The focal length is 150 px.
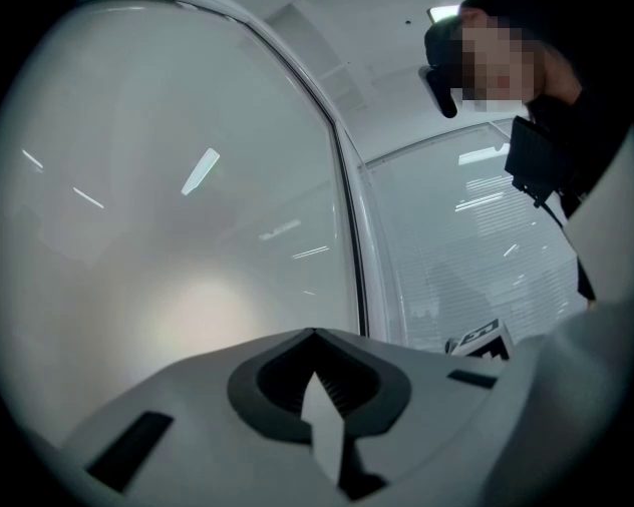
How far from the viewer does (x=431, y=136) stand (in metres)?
0.871

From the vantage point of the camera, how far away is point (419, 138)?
36.15 inches

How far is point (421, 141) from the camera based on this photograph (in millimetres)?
925

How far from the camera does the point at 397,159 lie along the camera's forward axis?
1.053m

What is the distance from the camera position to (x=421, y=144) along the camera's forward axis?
0.935 m

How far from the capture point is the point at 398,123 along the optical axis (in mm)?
851
